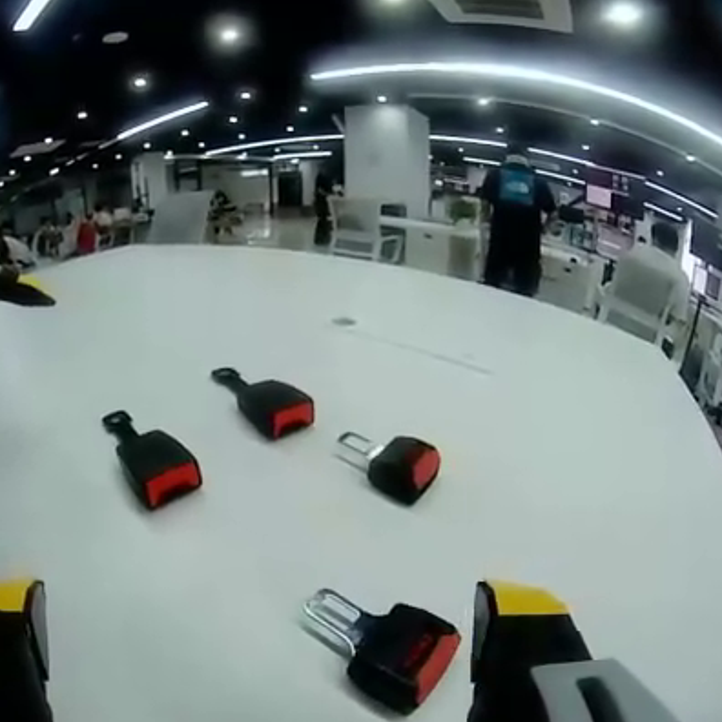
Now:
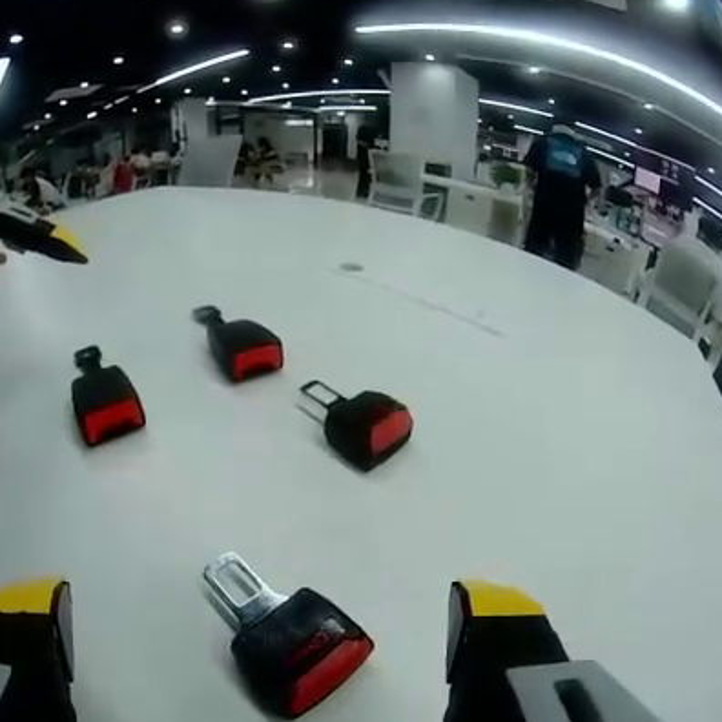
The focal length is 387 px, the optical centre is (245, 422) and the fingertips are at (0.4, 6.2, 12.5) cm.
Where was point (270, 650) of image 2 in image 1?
[386, 658]
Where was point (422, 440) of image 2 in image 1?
[449, 474]
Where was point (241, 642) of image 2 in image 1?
[359, 657]
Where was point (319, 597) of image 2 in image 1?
[415, 608]
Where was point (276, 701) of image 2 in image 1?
[393, 701]
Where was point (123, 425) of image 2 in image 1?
[180, 487]
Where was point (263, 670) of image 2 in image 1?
[383, 676]
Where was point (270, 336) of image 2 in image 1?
[300, 394]
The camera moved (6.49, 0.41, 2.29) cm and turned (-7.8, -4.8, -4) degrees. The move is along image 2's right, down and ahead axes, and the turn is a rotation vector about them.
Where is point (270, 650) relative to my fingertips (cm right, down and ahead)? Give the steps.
Match in image 1: (386, 658)
Lens distortion: too large to triangulate
Depth by eye ≈ 14.1 cm
Right of the camera ≈ 1.0 cm
Down from the camera ≈ 9.5 cm
Offset = (right, down, depth) − fingertips = (1.0, 9.5, 14.1) − (0.4, 6.2, 12.5) = (0.6, 3.3, 1.6) cm
Would the fingertips close on that exact spot? no
